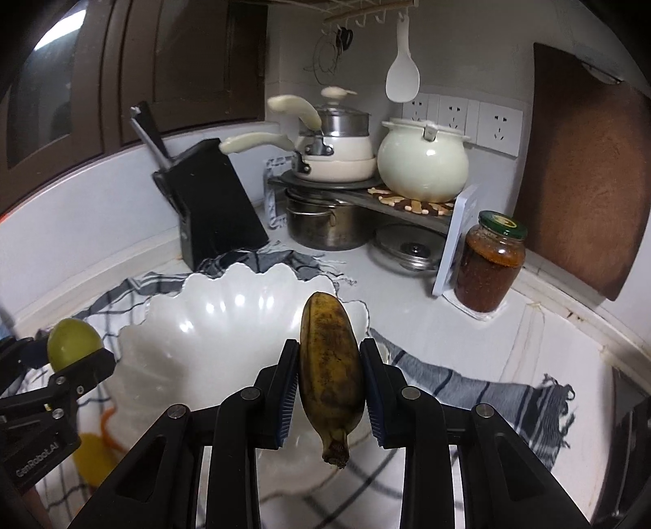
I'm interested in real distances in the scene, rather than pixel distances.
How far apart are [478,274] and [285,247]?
1.185ft

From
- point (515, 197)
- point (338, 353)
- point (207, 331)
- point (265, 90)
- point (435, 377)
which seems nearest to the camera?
point (338, 353)

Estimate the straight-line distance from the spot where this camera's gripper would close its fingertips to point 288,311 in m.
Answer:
0.186

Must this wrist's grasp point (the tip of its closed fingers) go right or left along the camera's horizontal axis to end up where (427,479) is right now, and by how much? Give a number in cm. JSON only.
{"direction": "right", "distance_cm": 2.1}

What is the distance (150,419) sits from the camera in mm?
175

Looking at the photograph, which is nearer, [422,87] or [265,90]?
[422,87]

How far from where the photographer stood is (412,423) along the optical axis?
6.1 centimetres

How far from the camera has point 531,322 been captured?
1.080 feet

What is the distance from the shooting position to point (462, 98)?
329 millimetres

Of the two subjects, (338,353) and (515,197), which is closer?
(338,353)

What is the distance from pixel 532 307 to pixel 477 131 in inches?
13.58

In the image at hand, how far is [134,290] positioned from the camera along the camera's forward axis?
36.3 cm

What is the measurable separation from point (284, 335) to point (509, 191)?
0.453 m

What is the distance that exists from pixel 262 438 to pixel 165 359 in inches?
10.22

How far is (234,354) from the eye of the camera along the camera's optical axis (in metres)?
0.274

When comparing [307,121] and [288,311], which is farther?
[307,121]

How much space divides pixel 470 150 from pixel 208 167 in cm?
46.9

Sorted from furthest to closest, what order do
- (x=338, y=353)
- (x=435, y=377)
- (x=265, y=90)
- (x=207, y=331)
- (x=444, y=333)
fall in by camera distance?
(x=265, y=90) → (x=444, y=333) → (x=207, y=331) → (x=435, y=377) → (x=338, y=353)

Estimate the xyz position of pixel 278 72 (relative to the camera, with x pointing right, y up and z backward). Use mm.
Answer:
(-119, 485, -429)

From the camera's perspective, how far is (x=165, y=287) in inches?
14.22

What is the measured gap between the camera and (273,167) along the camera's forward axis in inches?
19.10

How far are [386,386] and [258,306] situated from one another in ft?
0.852

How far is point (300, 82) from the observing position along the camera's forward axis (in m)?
0.462

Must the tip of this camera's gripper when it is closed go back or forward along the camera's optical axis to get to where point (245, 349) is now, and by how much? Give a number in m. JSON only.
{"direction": "forward", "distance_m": 0.154}

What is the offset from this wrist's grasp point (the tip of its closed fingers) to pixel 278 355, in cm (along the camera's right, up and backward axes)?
(-6.1, -5.2, -15.1)

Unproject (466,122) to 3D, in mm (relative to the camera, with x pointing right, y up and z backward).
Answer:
(255, 293, -350)

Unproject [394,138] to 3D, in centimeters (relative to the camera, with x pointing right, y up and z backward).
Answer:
(10.3, 22.2, -34.1)
